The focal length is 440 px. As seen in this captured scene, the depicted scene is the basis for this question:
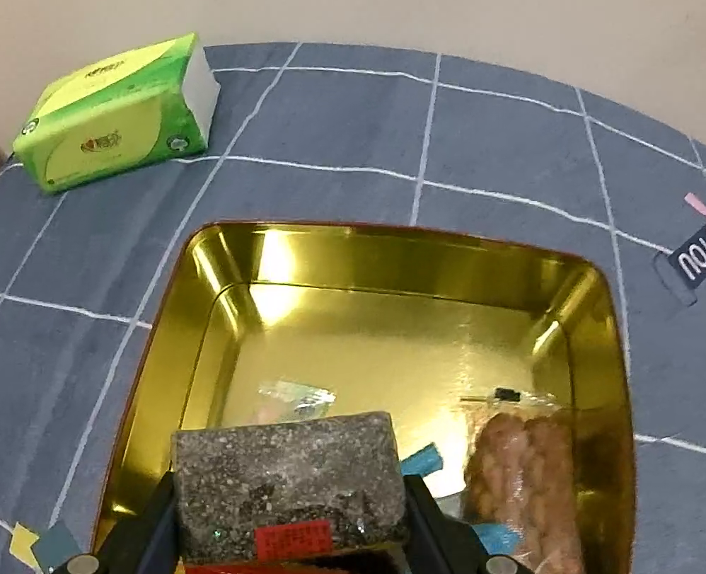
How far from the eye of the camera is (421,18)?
0.328m

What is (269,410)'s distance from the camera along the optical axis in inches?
7.05

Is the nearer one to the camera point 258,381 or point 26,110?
point 258,381

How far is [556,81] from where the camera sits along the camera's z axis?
0.336 meters

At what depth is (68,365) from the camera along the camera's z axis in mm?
193

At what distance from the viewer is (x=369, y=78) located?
1.067ft

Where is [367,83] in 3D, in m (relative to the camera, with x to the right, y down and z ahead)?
(0.016, -0.162, 0.320)

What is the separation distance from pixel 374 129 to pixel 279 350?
0.172m

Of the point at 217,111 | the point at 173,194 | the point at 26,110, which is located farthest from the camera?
the point at 26,110

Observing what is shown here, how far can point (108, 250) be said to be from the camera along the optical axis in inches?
9.29

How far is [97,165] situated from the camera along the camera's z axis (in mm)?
262

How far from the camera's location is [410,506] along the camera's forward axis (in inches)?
3.66

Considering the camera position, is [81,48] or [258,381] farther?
[81,48]

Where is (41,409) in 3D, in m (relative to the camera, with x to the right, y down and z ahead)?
(-0.163, 0.059, 0.179)

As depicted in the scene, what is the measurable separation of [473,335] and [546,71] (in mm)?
286

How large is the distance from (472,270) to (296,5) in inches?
12.34

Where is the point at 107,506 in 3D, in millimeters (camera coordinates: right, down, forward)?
(-81, 71, 114)

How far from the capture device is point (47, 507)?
150mm

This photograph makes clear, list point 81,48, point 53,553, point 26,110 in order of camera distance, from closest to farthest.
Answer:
point 53,553 → point 81,48 → point 26,110

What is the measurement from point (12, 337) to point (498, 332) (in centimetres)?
27.6

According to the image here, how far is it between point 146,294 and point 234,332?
59mm

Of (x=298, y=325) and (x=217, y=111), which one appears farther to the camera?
(x=217, y=111)

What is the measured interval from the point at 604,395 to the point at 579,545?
0.190 ft
